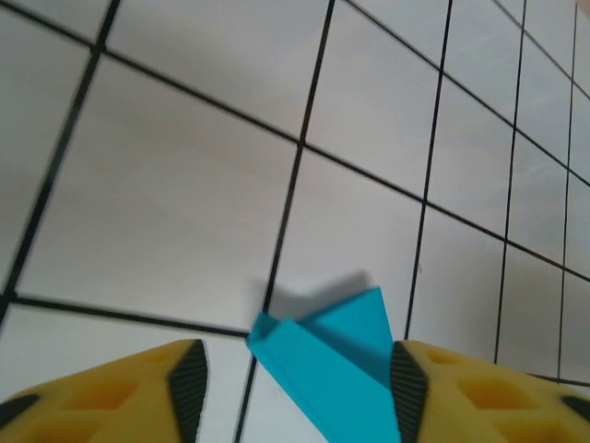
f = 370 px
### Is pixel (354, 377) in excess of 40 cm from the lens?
no

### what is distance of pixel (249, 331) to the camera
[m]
Looks like 0.169 m.

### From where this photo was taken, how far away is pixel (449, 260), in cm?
Depth: 25.0 cm.

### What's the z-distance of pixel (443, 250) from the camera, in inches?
Pixel (443, 250) sits about 9.7 in away.

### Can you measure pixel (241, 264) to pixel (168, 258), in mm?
34 mm or so.

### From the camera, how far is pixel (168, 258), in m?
Looks like 0.153 m.

